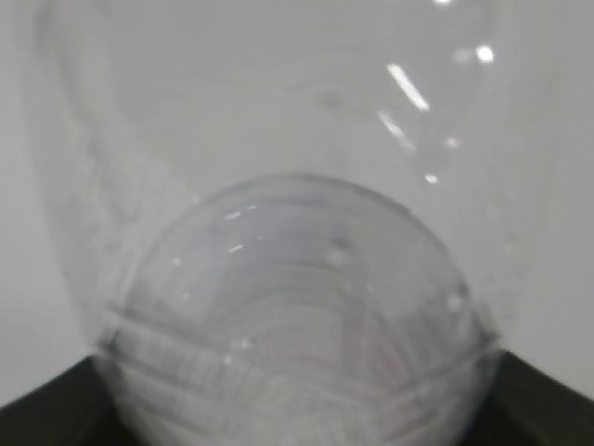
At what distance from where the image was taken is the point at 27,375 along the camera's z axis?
1.041ft

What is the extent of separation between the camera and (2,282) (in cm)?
33.3

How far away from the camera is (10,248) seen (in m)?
0.337
